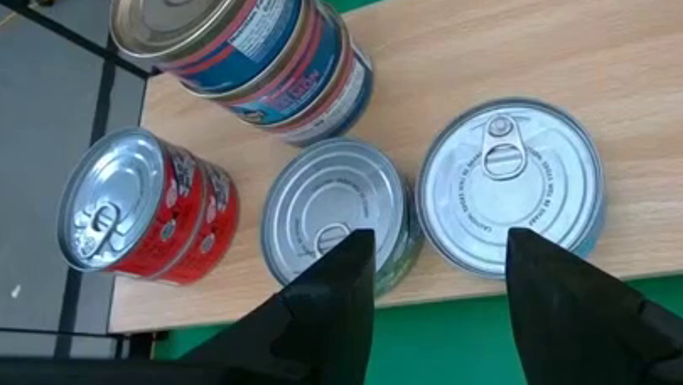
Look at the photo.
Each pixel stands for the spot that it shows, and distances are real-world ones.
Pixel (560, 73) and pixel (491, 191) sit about 8.3 centimetres from each other.
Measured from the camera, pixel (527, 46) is 29.1 centimetres away.
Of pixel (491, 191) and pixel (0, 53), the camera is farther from pixel (0, 53).
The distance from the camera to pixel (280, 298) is 7.5 centimetres.
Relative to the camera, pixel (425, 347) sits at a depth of 31.9 centimetres.
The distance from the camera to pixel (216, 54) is 24.5 centimetres.
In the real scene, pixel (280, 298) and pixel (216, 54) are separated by 19.2 centimetres, point to point.
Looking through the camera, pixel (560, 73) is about 27.7 centimetres away.
